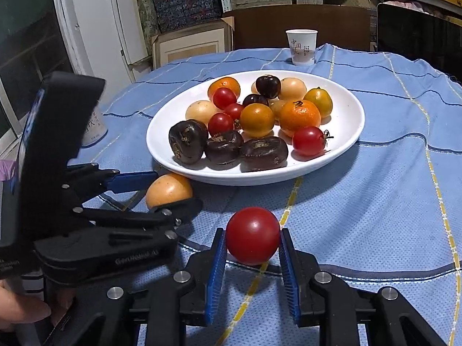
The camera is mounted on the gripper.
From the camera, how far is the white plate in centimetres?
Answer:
23.2 centimetres.
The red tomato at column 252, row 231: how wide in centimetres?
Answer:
2.9 centimetres.
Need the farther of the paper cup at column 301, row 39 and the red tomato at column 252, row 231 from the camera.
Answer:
The paper cup.
